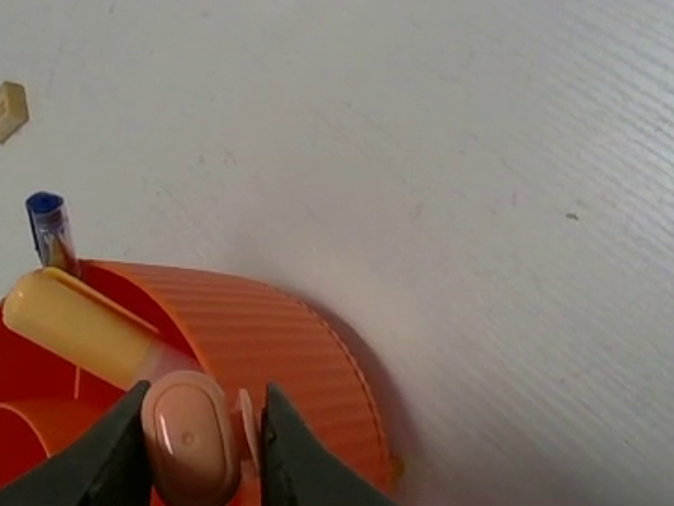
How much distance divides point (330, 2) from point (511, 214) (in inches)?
4.48

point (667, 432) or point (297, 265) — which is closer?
point (667, 432)

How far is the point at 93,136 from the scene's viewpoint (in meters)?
0.371

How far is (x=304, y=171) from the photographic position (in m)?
0.292

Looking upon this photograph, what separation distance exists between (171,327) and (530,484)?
12.3 centimetres

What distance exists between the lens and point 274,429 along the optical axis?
4.53 inches

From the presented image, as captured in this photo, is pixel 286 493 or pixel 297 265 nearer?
pixel 286 493

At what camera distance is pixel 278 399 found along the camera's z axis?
0.438 feet

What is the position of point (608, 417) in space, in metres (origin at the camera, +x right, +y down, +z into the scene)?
(0.079, 0.049, 0.221)

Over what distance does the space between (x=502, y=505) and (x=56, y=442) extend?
0.141 m

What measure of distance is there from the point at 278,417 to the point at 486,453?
0.136 m

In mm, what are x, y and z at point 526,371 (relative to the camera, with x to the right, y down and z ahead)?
(59, 38, 235)

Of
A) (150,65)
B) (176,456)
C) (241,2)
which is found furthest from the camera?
(150,65)

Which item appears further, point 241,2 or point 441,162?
point 241,2

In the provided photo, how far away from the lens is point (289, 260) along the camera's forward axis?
292 mm

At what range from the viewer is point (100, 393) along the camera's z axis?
0.222m

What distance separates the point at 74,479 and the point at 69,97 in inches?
13.25

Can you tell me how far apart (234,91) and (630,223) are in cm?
17.0

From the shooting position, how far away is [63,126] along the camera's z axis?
1.268 feet

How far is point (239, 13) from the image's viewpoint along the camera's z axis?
318 mm

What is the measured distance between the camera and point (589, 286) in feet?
0.747

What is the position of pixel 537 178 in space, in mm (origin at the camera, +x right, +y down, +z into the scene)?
(62, -23, 240)

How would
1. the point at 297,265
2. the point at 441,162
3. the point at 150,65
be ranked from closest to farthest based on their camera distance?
1. the point at 441,162
2. the point at 297,265
3. the point at 150,65
